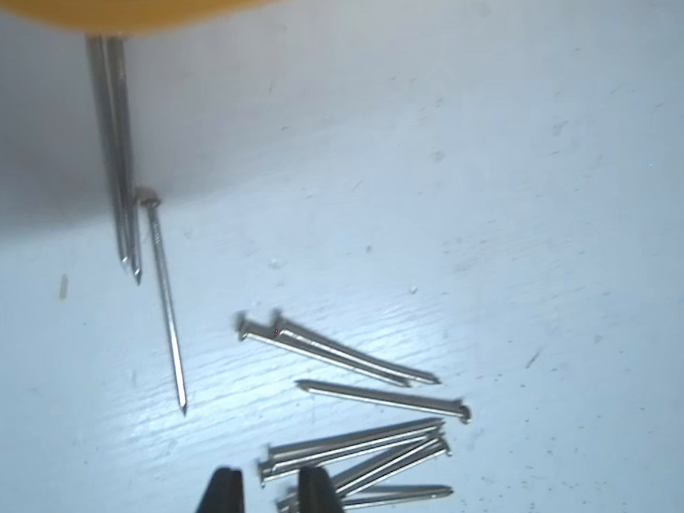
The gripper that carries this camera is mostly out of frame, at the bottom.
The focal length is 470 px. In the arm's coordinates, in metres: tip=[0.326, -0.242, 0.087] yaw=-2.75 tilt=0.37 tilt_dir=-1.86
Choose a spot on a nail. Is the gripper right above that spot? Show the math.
Nail: pixel (435, 406)
Spot straight below the gripper: (227, 333)
Offset right in the image ≈ 0.083 m
Offset up in the image ≈ -0.037 m
Image right, in the arm's axes = (cos(yaw), sin(yaw)) = (cos(-2.75), sin(-2.75)) = (-0.924, -0.382)
Image up, in the arm's axes = (-sin(yaw), cos(yaw)) = (0.382, -0.924)
Move = offset right × image right + offset up × image up = 0.083 × (-0.924, -0.382) + (-0.037) × (0.382, -0.924) = (-0.091, 0.002) m
Goal = tip + move = (0.326, -0.242) + (-0.091, 0.002) = (0.235, -0.240) m
Length of the move = √((-0.091)² + 0.002²) = 0.091 m
Lined up (within 0.02 m)? 0.091 ≥ 0.02, so no
